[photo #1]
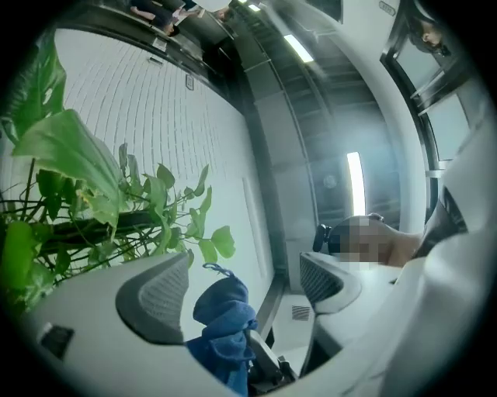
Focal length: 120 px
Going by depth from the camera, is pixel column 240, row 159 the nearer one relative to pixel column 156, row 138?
No.

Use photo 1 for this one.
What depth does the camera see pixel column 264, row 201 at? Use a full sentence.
The camera is separated from pixel column 264, row 201 by 2.40 metres.

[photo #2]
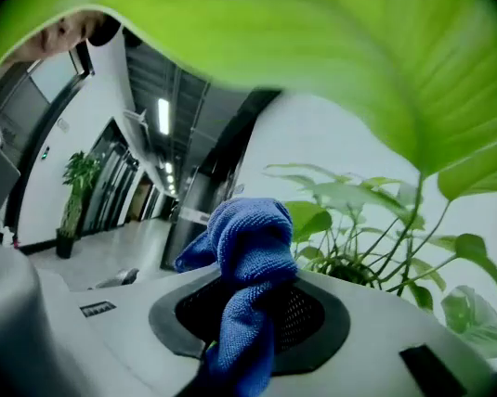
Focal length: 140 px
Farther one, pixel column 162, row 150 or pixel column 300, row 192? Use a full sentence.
Of pixel column 162, row 150 and pixel column 300, row 192, the one farther from the camera is pixel column 162, row 150.

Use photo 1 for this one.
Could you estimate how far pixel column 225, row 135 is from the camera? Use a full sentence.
As far as I can tell, pixel column 225, row 135 is 1.53 metres from the camera.

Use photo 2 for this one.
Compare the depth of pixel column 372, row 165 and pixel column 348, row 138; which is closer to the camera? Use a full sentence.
Out of pixel column 372, row 165 and pixel column 348, row 138, closest to the camera is pixel column 372, row 165.

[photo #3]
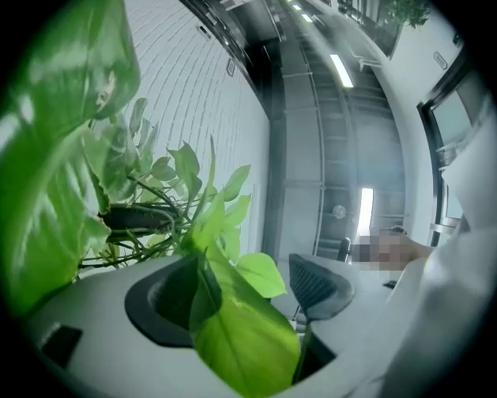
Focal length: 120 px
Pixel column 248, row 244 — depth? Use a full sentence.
Looking through the camera, pixel column 248, row 244 is about 1.71 metres away.

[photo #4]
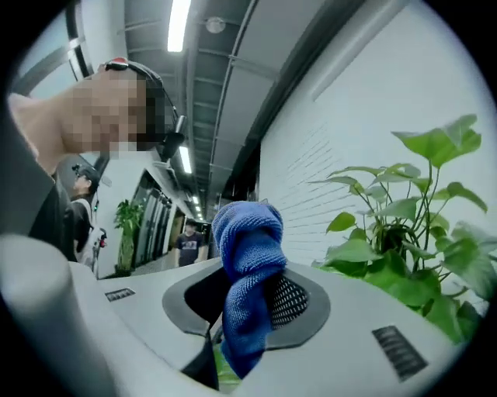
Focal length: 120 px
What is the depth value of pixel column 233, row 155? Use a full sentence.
The range from the camera to pixel column 233, row 155 is 2.55 metres.

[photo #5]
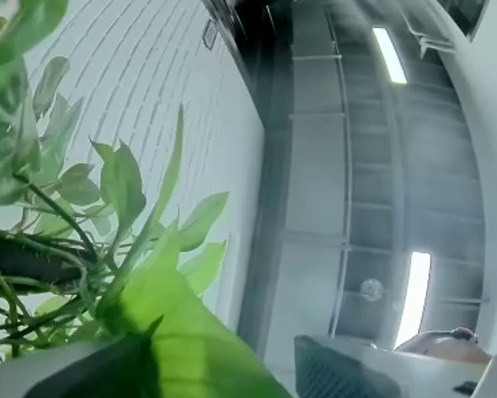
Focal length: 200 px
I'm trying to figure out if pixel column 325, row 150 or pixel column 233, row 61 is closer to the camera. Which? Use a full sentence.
Depth-wise, of pixel column 325, row 150 and pixel column 233, row 61, the nearer is pixel column 233, row 61.

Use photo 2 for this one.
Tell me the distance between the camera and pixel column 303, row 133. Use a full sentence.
The camera is separated from pixel column 303, row 133 by 1.01 metres.

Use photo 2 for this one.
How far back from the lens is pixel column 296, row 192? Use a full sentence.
The depth of pixel column 296, row 192 is 0.88 metres.

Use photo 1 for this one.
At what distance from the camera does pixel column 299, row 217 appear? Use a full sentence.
Pixel column 299, row 217 appears at a camera distance of 1.83 metres.

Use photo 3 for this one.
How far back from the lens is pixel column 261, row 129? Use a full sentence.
The depth of pixel column 261, row 129 is 1.78 metres.

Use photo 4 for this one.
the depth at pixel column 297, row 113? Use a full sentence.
The camera is separated from pixel column 297, row 113 by 1.23 metres.

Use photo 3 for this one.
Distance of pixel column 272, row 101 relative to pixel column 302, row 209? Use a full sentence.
A string stretched from pixel column 302, row 209 to pixel column 272, row 101 would measure 2.39 metres.

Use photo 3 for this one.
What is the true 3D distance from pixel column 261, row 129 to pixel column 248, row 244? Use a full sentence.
The straight-line distance between pixel column 261, row 129 and pixel column 248, row 244 is 1.80 metres.

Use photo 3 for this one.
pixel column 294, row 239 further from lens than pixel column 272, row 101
No.

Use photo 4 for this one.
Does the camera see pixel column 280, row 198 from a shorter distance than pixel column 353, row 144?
No.

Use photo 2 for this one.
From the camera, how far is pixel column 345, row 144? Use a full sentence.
Pixel column 345, row 144 lies at roughly 0.65 metres from the camera.

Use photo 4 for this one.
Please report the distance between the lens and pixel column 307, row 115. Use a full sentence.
The estimated depth of pixel column 307, row 115 from the camera is 1.05 metres.

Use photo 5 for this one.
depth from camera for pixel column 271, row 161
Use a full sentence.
The distance between the lens and pixel column 271, row 161 is 2.53 metres.

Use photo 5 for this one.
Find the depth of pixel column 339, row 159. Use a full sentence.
From the lens, pixel column 339, row 159 is about 1.99 metres away.

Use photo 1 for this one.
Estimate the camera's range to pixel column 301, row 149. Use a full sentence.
Seen from the camera, pixel column 301, row 149 lies at a depth of 1.66 metres.

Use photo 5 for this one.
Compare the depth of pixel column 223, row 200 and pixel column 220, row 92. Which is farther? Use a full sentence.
Of pixel column 223, row 200 and pixel column 220, row 92, the one sitting further away is pixel column 220, row 92.

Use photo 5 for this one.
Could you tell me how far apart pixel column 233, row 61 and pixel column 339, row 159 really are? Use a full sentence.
Measured point to point, pixel column 233, row 61 and pixel column 339, row 159 are 1.32 metres apart.

